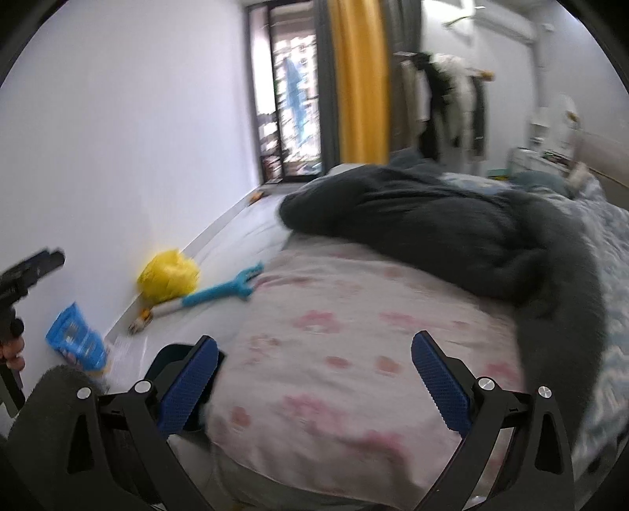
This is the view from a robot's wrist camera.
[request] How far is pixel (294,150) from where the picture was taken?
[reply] 314 centimeters.
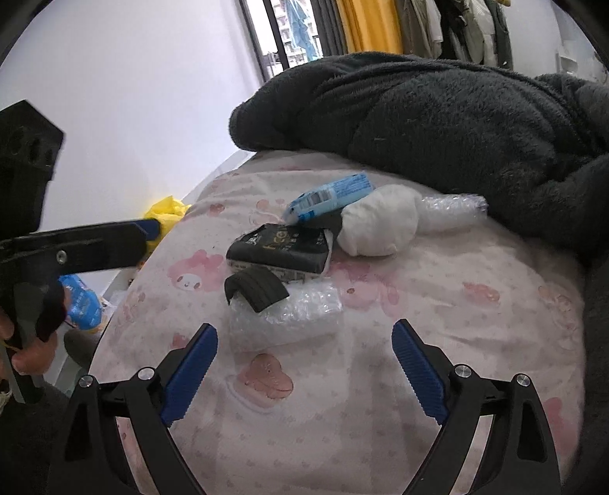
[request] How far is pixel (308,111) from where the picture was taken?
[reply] 33 centimeters.
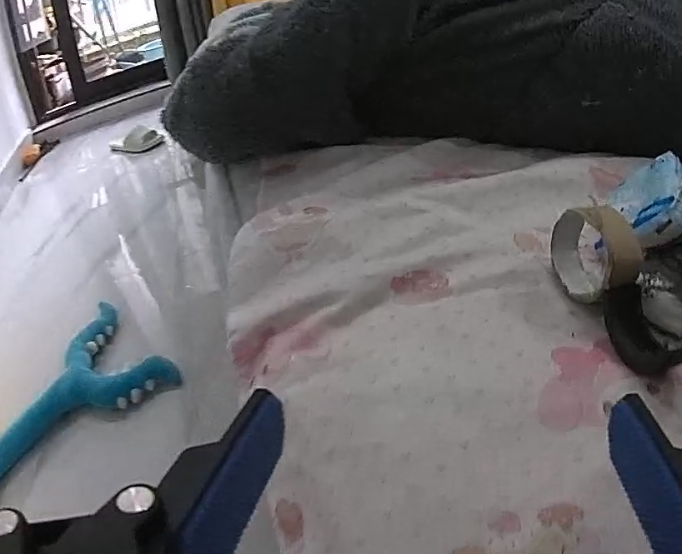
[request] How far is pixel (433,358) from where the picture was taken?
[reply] 22 centimeters.
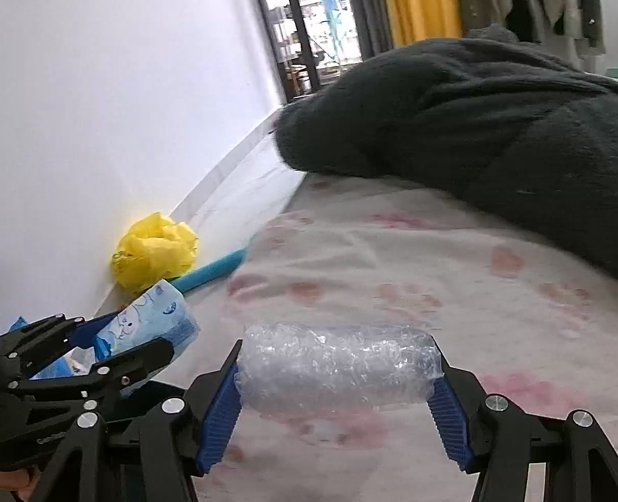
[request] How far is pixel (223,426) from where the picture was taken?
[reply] 8 centimeters.
